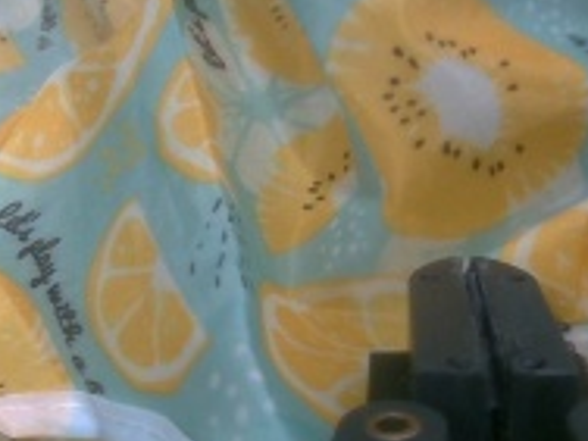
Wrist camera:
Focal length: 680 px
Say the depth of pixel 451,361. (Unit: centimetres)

It's roughly 7.8cm from the lens.

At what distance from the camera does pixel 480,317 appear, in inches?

Estimated at 3.5in.

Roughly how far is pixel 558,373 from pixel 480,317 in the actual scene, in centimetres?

roughly 1.7cm

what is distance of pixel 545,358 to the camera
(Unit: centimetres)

Estimated at 7.6cm.

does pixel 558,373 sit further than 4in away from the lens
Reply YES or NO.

NO.

